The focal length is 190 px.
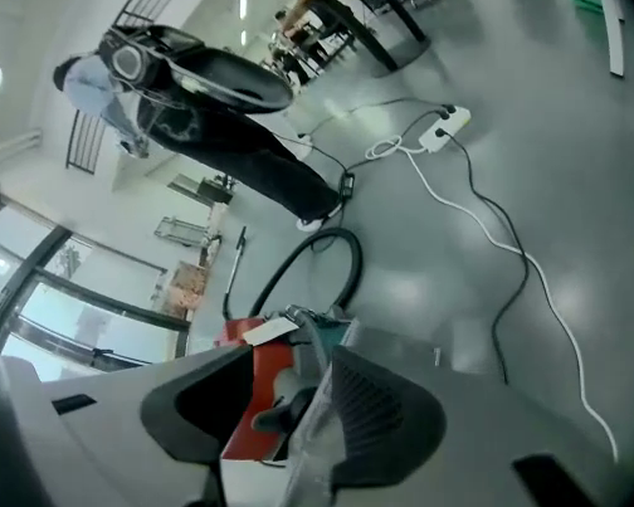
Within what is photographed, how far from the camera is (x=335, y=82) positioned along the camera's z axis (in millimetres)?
1927

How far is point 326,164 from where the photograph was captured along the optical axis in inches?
48.06

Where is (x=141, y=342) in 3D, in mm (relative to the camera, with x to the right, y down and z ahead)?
(-2504, 1333, 1933)

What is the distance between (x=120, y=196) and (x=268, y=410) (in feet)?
17.06

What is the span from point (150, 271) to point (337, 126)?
3802mm

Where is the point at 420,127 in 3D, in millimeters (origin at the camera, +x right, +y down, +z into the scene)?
(472, -547, 716)

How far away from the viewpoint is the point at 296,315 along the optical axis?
1.130ft

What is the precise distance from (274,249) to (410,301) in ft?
3.26

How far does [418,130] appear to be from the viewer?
0.72 meters

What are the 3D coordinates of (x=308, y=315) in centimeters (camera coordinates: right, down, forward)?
(-1.4, 11.9, 35.9)

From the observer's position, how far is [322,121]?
1633 millimetres

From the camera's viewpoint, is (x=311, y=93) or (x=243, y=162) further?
(x=311, y=93)

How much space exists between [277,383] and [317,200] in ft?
2.52

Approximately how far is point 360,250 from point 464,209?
371 mm

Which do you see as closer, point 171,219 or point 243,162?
point 243,162

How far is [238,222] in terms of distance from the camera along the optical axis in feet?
8.30

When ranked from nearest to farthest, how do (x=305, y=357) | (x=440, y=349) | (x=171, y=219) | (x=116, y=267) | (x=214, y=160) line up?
1. (x=305, y=357)
2. (x=440, y=349)
3. (x=214, y=160)
4. (x=116, y=267)
5. (x=171, y=219)

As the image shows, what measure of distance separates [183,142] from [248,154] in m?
0.26

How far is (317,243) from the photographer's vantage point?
0.95 m

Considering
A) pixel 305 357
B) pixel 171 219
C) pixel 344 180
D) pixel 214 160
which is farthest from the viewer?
pixel 171 219

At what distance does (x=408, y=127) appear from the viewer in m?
0.77

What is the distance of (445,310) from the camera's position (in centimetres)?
44.6
